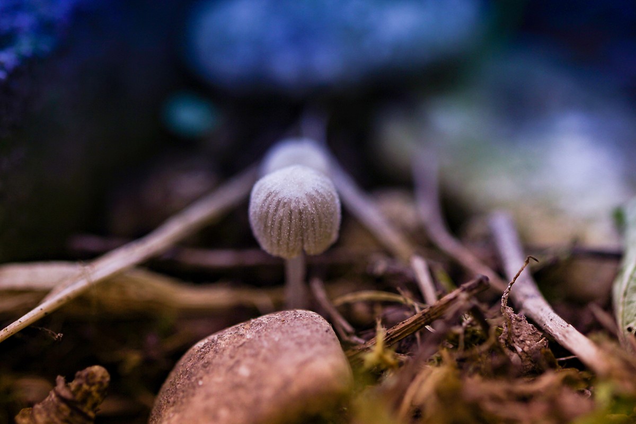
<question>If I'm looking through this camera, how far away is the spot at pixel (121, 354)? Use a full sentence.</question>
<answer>In this image, the depth of the spot at pixel (121, 354) is roughly 0.069 metres.</answer>
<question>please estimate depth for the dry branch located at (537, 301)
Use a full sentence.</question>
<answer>Measured from the camera, the dry branch located at (537, 301) is 0.058 metres away.</answer>
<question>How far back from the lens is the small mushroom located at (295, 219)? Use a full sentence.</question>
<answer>The camera is separated from the small mushroom located at (295, 219) by 0.059 metres.</answer>
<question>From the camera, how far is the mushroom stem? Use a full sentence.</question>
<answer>Seen from the camera, the mushroom stem lies at a depth of 0.069 metres.</answer>
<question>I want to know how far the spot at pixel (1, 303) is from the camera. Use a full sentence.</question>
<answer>The spot at pixel (1, 303) appears at a camera distance of 0.064 metres.</answer>
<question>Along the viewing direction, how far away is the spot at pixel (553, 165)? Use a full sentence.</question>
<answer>The spot at pixel (553, 165) sits 0.094 metres from the camera.</answer>
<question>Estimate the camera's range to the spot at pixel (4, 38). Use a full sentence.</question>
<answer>Judging by eye, the spot at pixel (4, 38) is 0.069 metres from the camera.</answer>
